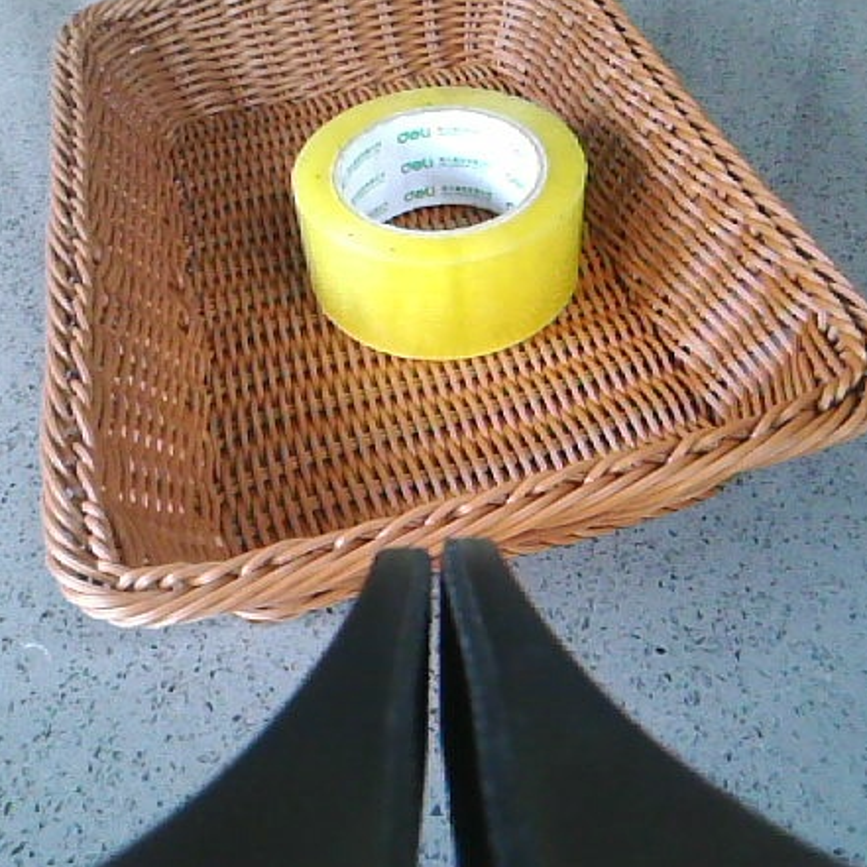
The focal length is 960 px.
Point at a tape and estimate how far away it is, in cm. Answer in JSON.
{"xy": [470, 289], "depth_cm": 33.4}
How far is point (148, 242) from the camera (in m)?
0.39
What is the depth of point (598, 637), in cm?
29.4
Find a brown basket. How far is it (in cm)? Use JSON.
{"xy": [234, 453], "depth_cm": 33.3}
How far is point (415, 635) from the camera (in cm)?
9.1
